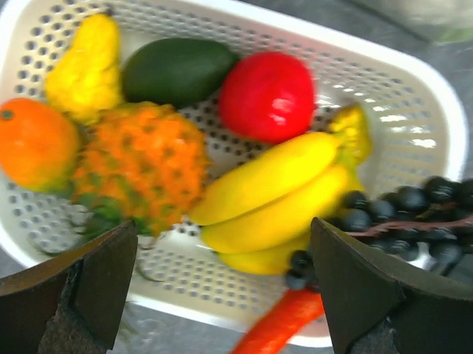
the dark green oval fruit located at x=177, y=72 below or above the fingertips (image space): above
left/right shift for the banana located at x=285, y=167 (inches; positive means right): +1.8
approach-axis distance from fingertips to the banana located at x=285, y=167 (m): 0.076
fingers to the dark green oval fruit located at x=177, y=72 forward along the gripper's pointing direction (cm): 15.0
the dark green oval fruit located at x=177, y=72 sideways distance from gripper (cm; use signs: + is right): -3.7
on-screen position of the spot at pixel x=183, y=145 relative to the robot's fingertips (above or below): above
